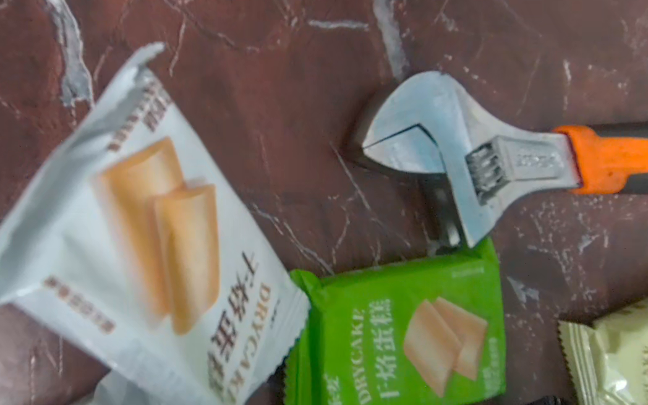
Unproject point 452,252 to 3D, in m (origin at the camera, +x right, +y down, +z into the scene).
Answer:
(0.042, 0.016, 0.164)

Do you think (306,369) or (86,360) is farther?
(306,369)

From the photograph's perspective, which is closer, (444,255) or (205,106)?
(205,106)

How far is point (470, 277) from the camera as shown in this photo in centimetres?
15.2

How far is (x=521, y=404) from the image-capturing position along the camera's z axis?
18.8 centimetres

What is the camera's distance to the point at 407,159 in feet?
0.464

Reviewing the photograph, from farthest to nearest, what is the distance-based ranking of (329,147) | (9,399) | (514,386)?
(514,386), (329,147), (9,399)

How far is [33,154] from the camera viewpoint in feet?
0.318

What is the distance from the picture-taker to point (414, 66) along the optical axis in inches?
6.15

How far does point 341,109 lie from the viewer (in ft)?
0.469

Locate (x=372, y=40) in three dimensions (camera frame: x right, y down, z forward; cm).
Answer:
(1.4, -5.1, 14.7)

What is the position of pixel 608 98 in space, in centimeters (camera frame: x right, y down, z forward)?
(10.9, -4.0, 20.2)

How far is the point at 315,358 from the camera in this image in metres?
0.128

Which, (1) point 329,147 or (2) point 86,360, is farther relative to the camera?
(1) point 329,147

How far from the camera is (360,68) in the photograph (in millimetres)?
146

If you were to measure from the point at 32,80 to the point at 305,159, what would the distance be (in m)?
0.084

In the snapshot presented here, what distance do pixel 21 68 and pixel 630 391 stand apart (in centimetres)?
23.2

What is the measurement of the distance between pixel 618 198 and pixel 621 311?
42 millimetres

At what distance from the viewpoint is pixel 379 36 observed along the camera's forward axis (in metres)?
0.149

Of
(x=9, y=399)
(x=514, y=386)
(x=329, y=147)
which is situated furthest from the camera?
(x=514, y=386)

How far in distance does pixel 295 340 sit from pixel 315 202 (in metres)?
0.041

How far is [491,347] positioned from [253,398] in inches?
3.15

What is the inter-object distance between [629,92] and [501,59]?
0.067 metres
